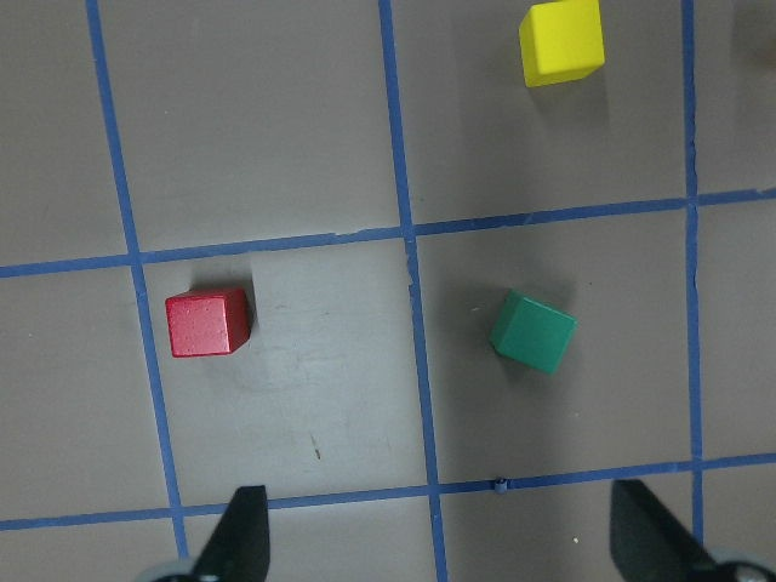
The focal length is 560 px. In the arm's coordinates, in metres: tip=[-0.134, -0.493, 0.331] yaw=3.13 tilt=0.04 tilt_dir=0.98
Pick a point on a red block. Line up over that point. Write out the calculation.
Red block: pixel (209, 324)
Where the gripper would land: (414, 304)
Offset right in the image ≈ -0.164 m
Offset up in the image ≈ -0.007 m
Image right, in the arm's axes = (cos(yaw), sin(yaw)) = (cos(3.13), sin(3.13)) = (-1.000, 0.012)
Image up, in the arm's axes = (-sin(yaw), cos(yaw)) = (-0.012, -1.000)
Move = offset right · image right + offset up · image up = -0.164 · (-1.000, 0.012) + (-0.007) · (-0.012, -1.000) = (0.164, 0.005) m
Target = tip + move = (-0.134, -0.493) + (0.164, 0.005) = (0.030, -0.488) m
Distance to move = √(0.164² + 0.005²) = 0.164 m
Already lined up (within 0.02 m)? 0.164 ≥ 0.02, so no
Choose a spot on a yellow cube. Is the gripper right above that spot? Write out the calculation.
Yellow cube: pixel (561, 36)
Where the gripper would land: (414, 304)
Offset right in the image ≈ 0.109 m
Offset up in the image ≈ 0.207 m
Image right, in the arm's axes = (cos(yaw), sin(yaw)) = (cos(3.13), sin(3.13)) = (-1.000, 0.012)
Image up, in the arm's axes = (-sin(yaw), cos(yaw)) = (-0.012, -1.000)
Move = offset right · image right + offset up · image up = 0.109 · (-1.000, 0.012) + 0.207 · (-0.012, -1.000) = (-0.111, -0.206) m
Target = tip + move = (-0.134, -0.493) + (-0.111, -0.206) = (-0.245, -0.699) m
Distance to move = √((-0.111)² + (-0.206)²) = 0.234 m
Lined up (within 0.02 m)? 0.234 ≥ 0.02, so no
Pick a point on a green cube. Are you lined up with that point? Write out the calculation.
Green cube: pixel (531, 334)
Where the gripper would land: (414, 304)
Offset right in the image ≈ 0.091 m
Offset up in the image ≈ -0.016 m
Image right, in the arm's axes = (cos(yaw), sin(yaw)) = (cos(3.13), sin(3.13)) = (-1.000, 0.012)
Image up, in the arm's axes = (-sin(yaw), cos(yaw)) = (-0.012, -1.000)
Move = offset right · image right + offset up · image up = 0.091 · (-1.000, 0.012) + (-0.016) · (-0.012, -1.000) = (-0.091, 0.017) m
Target = tip + move = (-0.134, -0.493) + (-0.091, 0.017) = (-0.225, -0.476) m
Distance to move = √((-0.091)² + 0.017²) = 0.093 m
Lined up (within 0.02 m)? 0.093 ≥ 0.02, so no
